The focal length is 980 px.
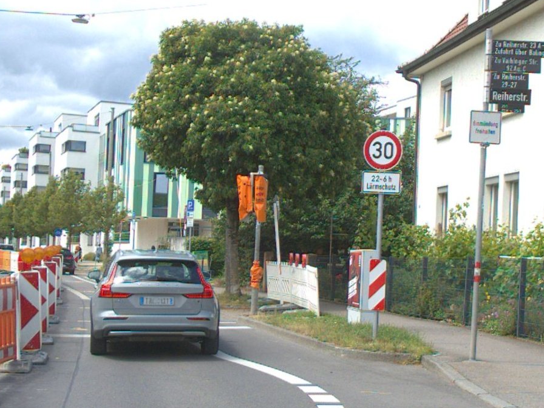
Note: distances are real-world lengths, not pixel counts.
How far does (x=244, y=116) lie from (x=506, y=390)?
14.2 metres

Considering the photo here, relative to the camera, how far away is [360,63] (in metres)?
36.7

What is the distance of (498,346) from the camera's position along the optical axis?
1495 cm

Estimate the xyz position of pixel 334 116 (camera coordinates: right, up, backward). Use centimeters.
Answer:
(160, 213, -2542)

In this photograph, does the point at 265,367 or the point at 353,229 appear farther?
the point at 353,229

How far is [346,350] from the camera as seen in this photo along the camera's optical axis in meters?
14.7

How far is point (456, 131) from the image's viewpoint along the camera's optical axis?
29.1m

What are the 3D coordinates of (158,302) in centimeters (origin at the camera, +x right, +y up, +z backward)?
(-153, -126, -1308)

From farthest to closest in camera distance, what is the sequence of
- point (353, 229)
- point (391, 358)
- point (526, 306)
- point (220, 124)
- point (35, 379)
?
point (353, 229) → point (220, 124) → point (526, 306) → point (391, 358) → point (35, 379)

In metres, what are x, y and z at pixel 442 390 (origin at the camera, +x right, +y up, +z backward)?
(1.91, -2.00, -10.97)

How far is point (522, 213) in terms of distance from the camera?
24.5 m

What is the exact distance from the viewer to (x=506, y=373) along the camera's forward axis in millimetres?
12036

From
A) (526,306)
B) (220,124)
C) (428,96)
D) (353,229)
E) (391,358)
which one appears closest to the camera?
(391,358)

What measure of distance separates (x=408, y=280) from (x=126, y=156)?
171 feet

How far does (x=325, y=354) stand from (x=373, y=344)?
0.83 m

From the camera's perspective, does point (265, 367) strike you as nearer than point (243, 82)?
Yes

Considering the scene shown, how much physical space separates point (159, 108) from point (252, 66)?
2.54 meters

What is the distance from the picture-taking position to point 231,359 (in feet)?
45.0

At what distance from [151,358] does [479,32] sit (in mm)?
16311

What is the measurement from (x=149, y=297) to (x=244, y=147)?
426 inches

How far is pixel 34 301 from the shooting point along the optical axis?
13.1 m

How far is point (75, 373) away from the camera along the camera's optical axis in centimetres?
1185

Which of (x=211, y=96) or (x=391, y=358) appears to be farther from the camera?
(x=211, y=96)
